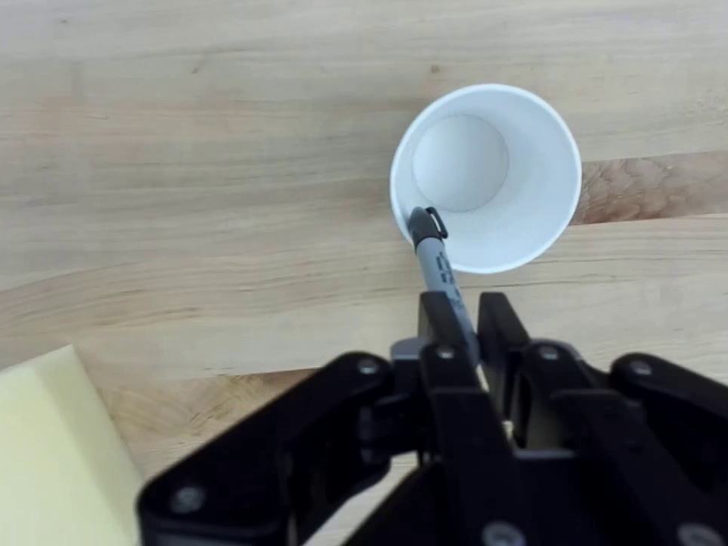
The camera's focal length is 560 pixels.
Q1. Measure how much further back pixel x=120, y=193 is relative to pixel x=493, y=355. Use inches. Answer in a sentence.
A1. The camera's distance to pixel x=120, y=193 is greater than its distance to pixel x=493, y=355 by 8.0 in.

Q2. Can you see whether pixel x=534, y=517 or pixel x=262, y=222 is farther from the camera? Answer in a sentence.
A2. Of pixel x=534, y=517 and pixel x=262, y=222, the one farther from the camera is pixel x=262, y=222.

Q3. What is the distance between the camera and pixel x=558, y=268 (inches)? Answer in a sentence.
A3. The distance between the lens and pixel x=558, y=268 is 15.1 in.

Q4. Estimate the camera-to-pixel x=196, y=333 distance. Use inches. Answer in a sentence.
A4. Pixel x=196, y=333 lies at roughly 14.8 in from the camera.

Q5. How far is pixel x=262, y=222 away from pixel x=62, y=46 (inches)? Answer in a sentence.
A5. Taking depth into account, pixel x=262, y=222 and pixel x=62, y=46 are 6.2 in apart.

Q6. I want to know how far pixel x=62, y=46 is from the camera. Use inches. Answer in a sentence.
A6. Pixel x=62, y=46 has a depth from the camera of 13.3 in.

